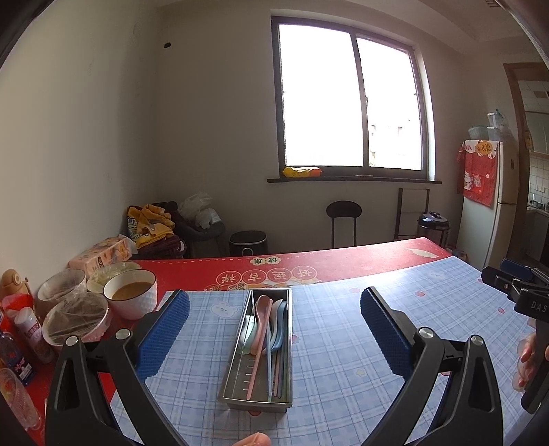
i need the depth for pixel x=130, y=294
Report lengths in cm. 43 cm
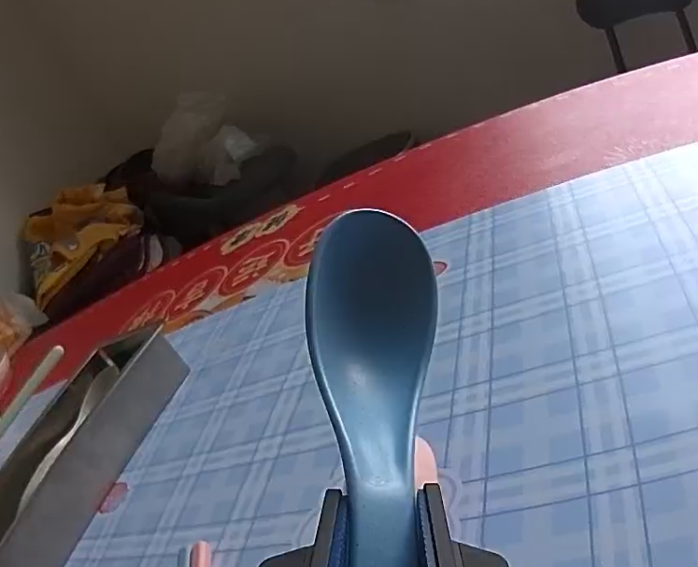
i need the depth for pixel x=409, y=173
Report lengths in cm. 50 cm
